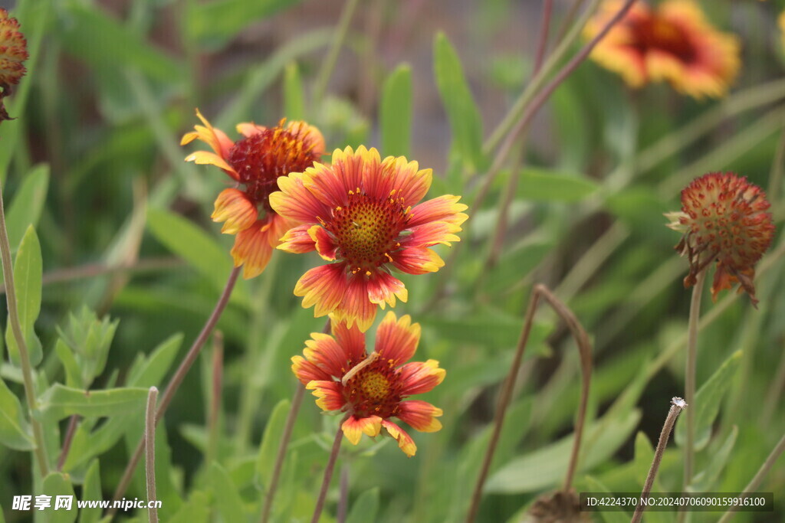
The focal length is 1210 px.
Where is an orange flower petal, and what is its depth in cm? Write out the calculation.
Pixel: (253, 250)
Endpoints: (247, 279), (259, 220)
Span in pixels = √((259 - 247)² + (279 - 220)²) = 60 px
Actual span ≈ 1.8 cm
Depth = focal length · actual span / span in pixels = 1210 · 1.8 / 60 = 36.3 cm
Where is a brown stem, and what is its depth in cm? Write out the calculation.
Pixel: (178, 380)
Endpoints: (107, 514), (239, 269)
Span in pixels = √((239 - 107)² + (514 - 269)²) = 278 px
Actual span ≈ 8.2 cm
Depth = focal length · actual span / span in pixels = 1210 · 8.2 / 278 = 35.7 cm
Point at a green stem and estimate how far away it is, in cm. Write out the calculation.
Pixel: (691, 372)
Endpoints: (684, 488), (701, 270)
Span in pixels = √((701 - 684)² + (488 - 270)²) = 219 px
Actual span ≈ 6.4 cm
Depth = focal length · actual span / span in pixels = 1210 · 6.4 / 219 = 35.4 cm
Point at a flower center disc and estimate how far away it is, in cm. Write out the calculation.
Pixel: (267, 161)
Endpoints: (239, 178), (302, 142)
Span in pixels = √((302 - 239)² + (178 - 142)²) = 73 px
Actual span ≈ 2.2 cm
Depth = focal length · actual span / span in pixels = 1210 · 2.2 / 73 = 36.5 cm
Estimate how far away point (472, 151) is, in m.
0.492
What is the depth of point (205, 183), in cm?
61.8
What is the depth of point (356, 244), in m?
0.343
